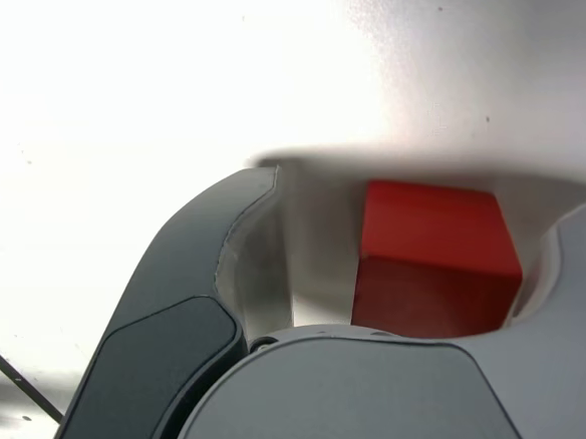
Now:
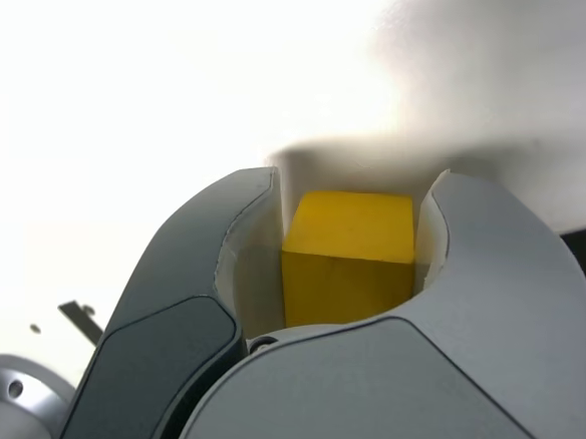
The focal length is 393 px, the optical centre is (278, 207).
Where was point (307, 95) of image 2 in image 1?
[138, 230]
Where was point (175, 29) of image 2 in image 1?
[33, 160]
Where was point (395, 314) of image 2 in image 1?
on the gripper
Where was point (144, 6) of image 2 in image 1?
[7, 137]
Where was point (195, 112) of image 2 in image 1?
[52, 216]
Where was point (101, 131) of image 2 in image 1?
out of view
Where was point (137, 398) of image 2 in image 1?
on the gripper
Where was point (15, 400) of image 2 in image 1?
out of view
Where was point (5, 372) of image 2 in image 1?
out of view
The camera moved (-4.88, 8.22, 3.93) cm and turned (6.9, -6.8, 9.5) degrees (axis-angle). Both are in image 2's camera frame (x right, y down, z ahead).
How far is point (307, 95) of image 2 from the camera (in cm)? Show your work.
In image 1: (138, 230)
Lens distortion: small
With the camera's turn undone = (138, 230) rotated by (-6.9, 6.8, -9.5) degrees = (196, 295)
Parallax in y = 295 − 95 = 200 px
Pixels from centre = 295 − 207 = 88 px
Depth = (focal length × move down − pixels from centre × move ahead) / parallax = (393 × 8.22 − 88 × 3.93) / 200 = (3230.46 − 345.84) / 200 = 2884.62 / 200 = 14.4 cm
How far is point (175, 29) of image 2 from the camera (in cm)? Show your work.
In image 1: (33, 160)
Lens distortion: small
With the camera's turn undone = (33, 160) rotated by (-6.9, 6.8, -9.5) degrees = (93, 244)
Parallax in y = 244 − 29 = 215 px
Pixels from centre = 244 − 207 = 37 px
Depth = (focal length × move down − pixels from centre × move ahead) / parallax = (393 × 8.22 − 37 × 3.93) / 215 = (3230.46 − 145.41) / 215 = 3085.05 / 215 = 14.3 cm
